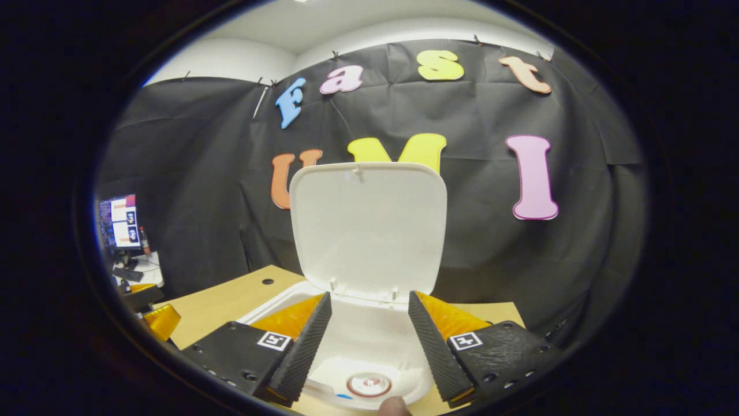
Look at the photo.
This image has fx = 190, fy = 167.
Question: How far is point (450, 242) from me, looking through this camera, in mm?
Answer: 538

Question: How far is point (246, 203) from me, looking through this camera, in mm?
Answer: 930

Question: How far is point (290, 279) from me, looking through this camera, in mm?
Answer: 742

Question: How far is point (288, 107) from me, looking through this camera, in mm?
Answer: 805

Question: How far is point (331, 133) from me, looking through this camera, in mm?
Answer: 700

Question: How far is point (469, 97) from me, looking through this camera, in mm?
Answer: 461

